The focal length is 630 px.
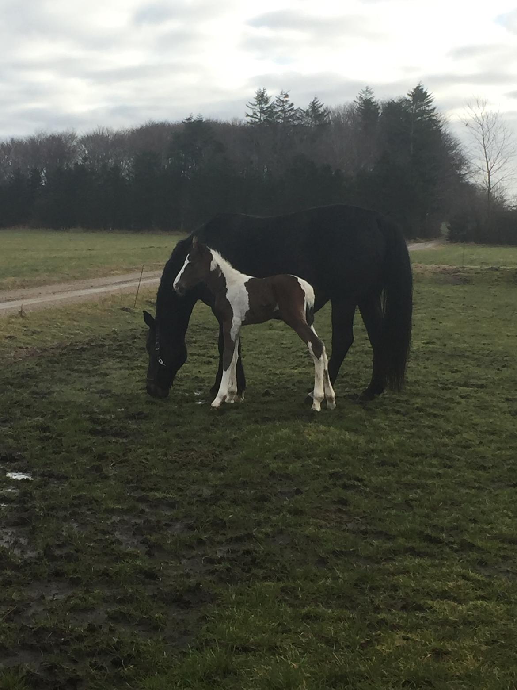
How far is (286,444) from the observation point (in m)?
5.95

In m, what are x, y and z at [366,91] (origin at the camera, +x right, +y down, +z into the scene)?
(11.66, -27.20, 67.69)

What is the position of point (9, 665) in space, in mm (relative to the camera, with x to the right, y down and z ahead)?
(-1121, 1438, 2828)

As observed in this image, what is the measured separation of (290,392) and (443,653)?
17.7 ft

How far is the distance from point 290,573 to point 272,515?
880 mm

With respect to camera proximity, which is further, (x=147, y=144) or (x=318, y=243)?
(x=147, y=144)

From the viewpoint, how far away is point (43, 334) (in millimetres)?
12445

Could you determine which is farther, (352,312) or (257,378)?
(257,378)

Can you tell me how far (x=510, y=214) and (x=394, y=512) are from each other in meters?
47.8

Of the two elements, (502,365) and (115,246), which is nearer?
(502,365)

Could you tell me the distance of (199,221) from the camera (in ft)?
168

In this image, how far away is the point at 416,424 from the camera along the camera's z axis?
22.3ft

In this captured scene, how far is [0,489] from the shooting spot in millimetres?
4980

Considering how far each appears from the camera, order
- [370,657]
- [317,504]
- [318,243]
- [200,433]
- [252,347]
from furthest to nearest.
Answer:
[252,347] → [318,243] → [200,433] → [317,504] → [370,657]

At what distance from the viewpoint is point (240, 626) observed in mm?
3088

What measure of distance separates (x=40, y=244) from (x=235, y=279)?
108ft

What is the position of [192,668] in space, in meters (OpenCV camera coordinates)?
(-0.29, 1.43, 2.79)

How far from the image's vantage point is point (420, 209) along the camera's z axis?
4950cm

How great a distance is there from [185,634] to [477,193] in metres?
59.9

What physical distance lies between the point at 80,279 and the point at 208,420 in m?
15.6

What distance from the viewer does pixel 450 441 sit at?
627 cm

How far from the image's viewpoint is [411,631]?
305cm

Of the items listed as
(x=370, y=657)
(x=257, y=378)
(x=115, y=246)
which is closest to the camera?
(x=370, y=657)
